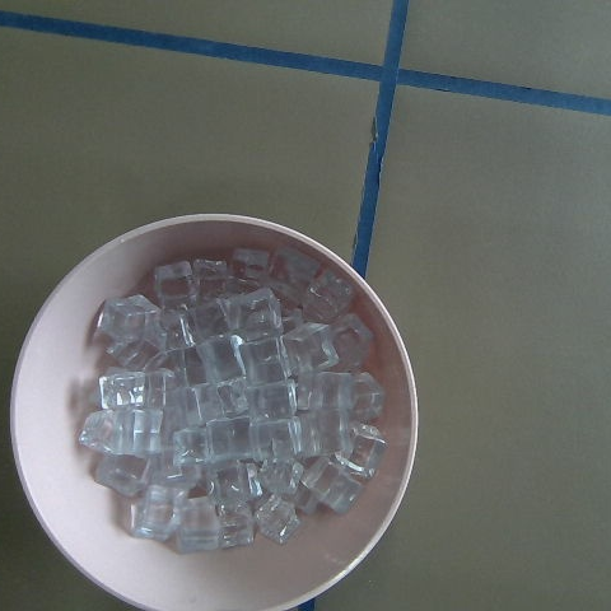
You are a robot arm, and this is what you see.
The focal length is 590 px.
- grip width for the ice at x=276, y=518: 1 inch
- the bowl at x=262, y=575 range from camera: 13 inches
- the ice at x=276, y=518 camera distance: 14 inches
